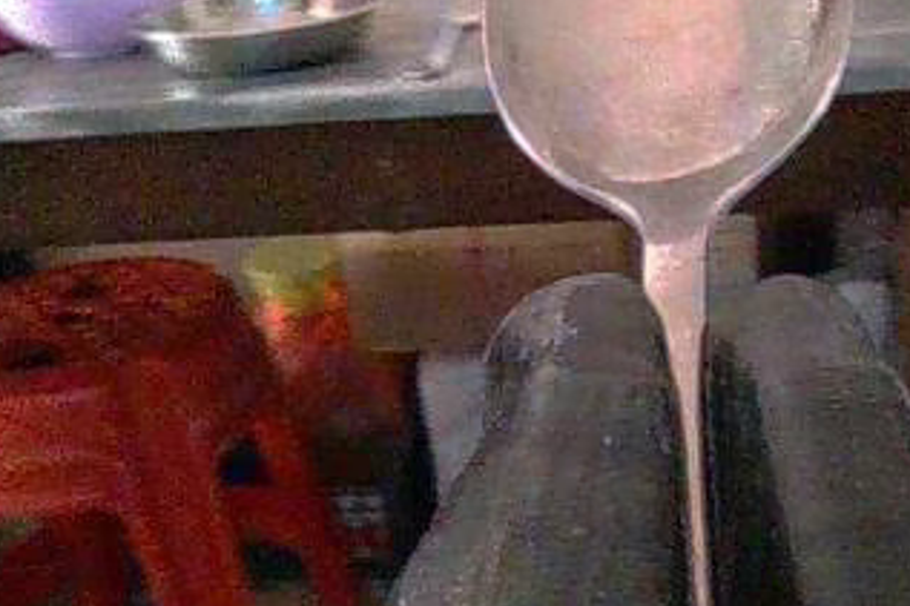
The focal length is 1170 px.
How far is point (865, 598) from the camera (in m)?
0.06
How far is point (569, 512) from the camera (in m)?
0.07
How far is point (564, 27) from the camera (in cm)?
12.4
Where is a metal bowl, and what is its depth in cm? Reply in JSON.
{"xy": [222, 50], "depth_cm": 66.9}
